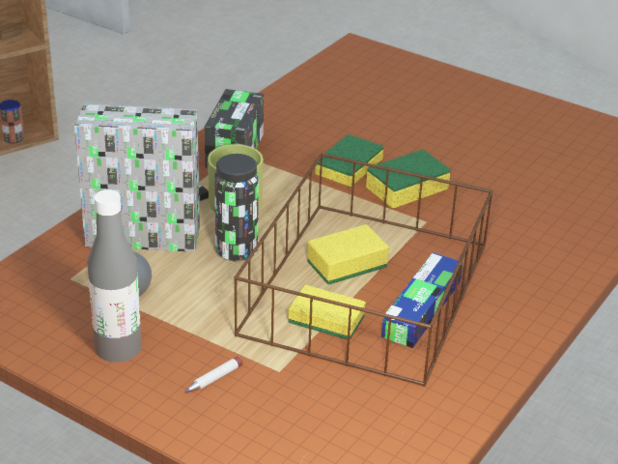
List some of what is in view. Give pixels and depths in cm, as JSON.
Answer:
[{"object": "jar", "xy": [236, 206], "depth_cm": 167.1}, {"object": "sponge", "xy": [348, 254], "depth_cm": 169.2}]

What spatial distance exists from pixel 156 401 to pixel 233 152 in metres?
0.491

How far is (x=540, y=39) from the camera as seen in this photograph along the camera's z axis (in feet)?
14.884

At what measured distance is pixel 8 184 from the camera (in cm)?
361.0

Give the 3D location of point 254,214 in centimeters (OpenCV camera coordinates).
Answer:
(-7.6, -2.5, 169.5)

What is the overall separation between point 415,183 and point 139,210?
0.428 meters

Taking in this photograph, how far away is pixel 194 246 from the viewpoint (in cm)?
174.0

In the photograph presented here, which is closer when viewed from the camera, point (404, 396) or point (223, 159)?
point (404, 396)

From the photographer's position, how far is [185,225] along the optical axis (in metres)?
1.721

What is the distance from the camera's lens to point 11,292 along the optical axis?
1658 mm

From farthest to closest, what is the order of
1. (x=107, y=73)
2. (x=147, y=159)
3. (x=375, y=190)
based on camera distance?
(x=107, y=73)
(x=375, y=190)
(x=147, y=159)

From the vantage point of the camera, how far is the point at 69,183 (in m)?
3.625

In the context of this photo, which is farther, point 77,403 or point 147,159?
point 147,159

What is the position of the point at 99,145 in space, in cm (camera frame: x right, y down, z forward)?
(-28.3, -11.7, 165.1)

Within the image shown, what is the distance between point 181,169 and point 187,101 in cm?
242.9

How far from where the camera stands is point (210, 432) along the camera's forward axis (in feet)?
4.758

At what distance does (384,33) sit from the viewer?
14.875 feet

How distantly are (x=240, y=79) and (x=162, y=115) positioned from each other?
2.556 meters
